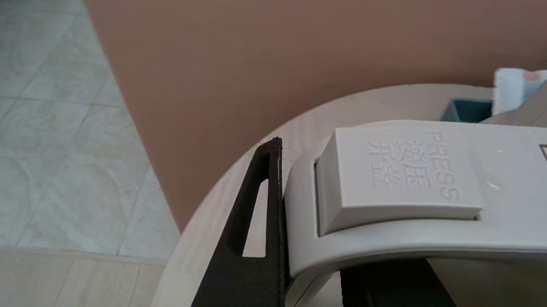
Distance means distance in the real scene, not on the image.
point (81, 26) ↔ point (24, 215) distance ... 1.04 m.
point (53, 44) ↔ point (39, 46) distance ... 0.06 m.
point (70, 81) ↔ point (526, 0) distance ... 1.61 m.
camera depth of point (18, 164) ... 1.24 m.
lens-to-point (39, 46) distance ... 1.63 m.
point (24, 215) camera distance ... 1.12 m.
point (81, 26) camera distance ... 1.75 m.
